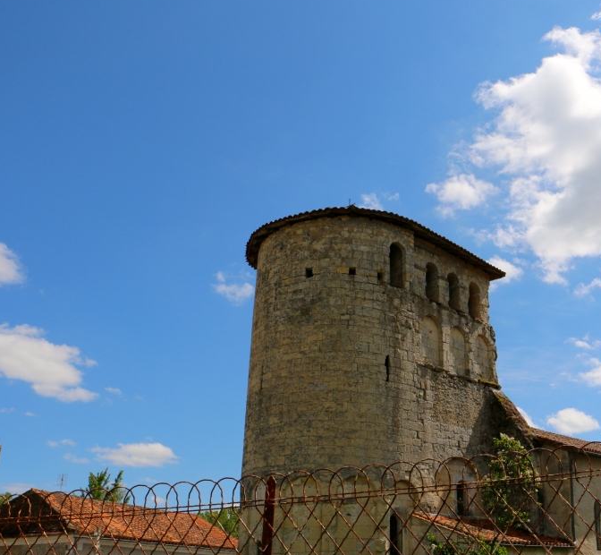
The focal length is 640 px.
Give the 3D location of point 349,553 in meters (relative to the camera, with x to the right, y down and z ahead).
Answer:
(1.25, 7.11, 16.42)

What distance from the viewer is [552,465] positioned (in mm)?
20466

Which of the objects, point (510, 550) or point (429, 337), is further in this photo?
point (429, 337)

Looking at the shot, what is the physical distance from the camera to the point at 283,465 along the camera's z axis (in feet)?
57.8

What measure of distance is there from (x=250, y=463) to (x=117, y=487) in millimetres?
13522

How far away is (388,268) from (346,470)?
250 inches

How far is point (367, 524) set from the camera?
1689 cm

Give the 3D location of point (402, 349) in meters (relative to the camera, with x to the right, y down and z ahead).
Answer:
(3.04, 2.15, 19.05)

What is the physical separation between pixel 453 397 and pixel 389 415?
3.07 meters

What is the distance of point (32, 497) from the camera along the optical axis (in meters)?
20.0

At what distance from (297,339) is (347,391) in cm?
217

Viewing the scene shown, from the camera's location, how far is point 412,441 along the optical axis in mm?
18206

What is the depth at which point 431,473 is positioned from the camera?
1821cm

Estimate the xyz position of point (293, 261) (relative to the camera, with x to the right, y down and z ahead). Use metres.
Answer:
(-0.21, -0.49, 20.03)

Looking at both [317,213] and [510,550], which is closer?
[510,550]

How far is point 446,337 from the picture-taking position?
816 inches

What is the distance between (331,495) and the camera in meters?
5.23

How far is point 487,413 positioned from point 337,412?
246 inches

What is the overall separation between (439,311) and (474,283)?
2.86 metres

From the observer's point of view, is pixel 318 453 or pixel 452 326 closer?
pixel 318 453

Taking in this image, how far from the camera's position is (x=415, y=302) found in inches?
791
